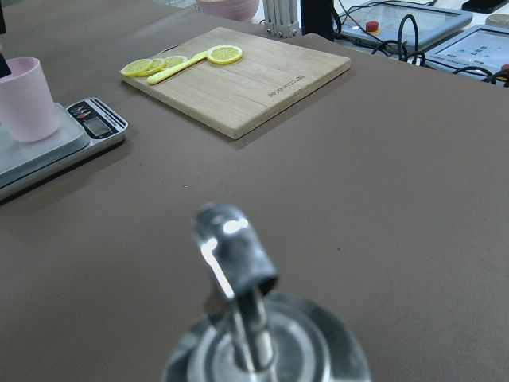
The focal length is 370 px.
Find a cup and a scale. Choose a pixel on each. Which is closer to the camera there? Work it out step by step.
Cup: at (29, 115), depth ≈ 43.0 cm
Scale: at (91, 127), depth ≈ 50.2 cm
Depths: 43.0 < 50.2
Answer: cup
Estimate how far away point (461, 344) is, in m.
0.246
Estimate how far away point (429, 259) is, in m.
0.299
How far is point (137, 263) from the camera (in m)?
0.339
